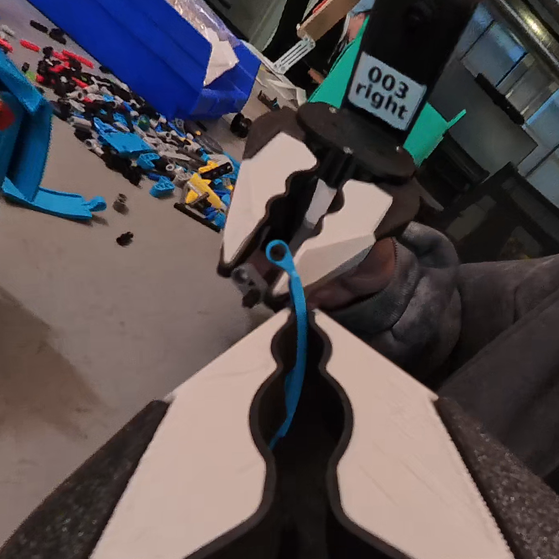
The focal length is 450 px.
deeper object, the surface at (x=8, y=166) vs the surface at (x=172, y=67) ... the surface at (x=172, y=67)
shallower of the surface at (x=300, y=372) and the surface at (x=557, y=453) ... the surface at (x=300, y=372)
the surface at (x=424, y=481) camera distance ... 0.07 m
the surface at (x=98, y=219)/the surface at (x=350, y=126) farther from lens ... the surface at (x=98, y=219)
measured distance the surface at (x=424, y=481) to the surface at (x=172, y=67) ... 0.58 m
